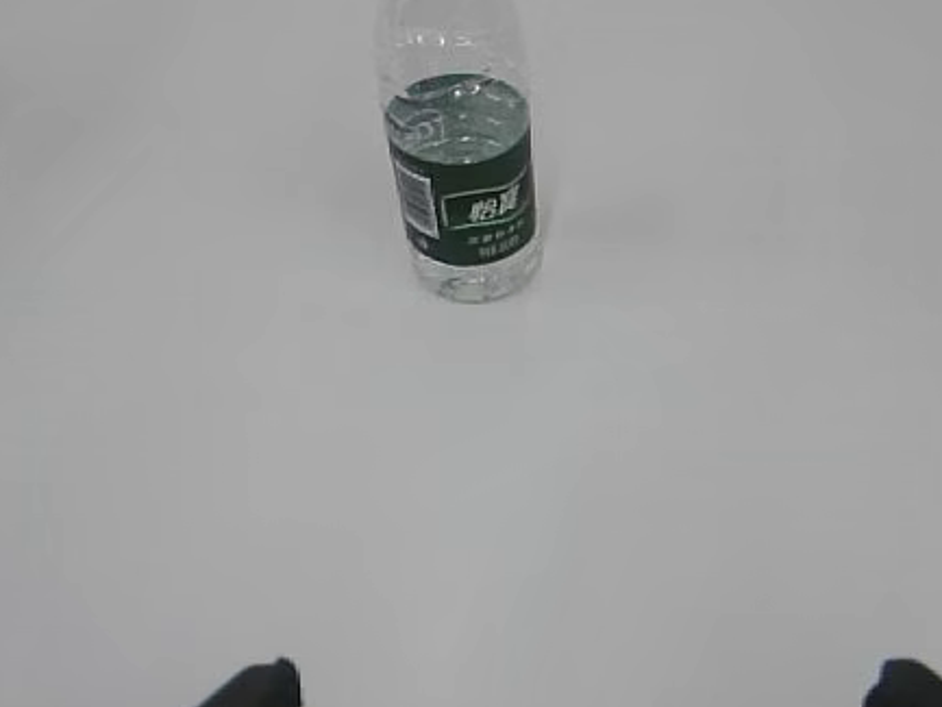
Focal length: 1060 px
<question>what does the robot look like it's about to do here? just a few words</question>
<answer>probably reach for the bottle</answer>
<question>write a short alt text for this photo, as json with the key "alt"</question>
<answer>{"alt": "a clear plastic water bottle with a dark green label on a plain white surface, with dark gripper tips at the bottom corners"}</answer>
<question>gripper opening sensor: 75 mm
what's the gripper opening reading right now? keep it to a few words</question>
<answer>75 mm</answer>
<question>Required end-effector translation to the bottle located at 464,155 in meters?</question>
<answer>0.036 to the left, then 0.014 up, then 0.336 forward</answer>
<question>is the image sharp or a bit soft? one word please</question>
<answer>soft</answer>
